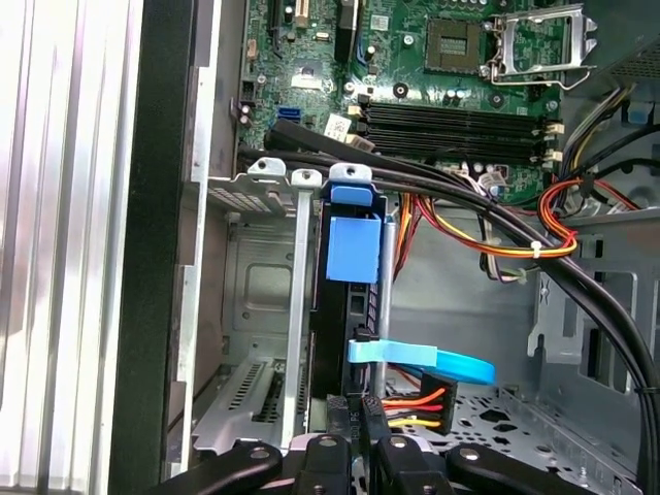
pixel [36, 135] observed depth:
32 centimeters
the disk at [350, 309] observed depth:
17 centimeters
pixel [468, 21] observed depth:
31 centimeters
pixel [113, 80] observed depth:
32 centimeters
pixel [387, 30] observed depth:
31 centimeters
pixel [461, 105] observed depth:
31 centimeters
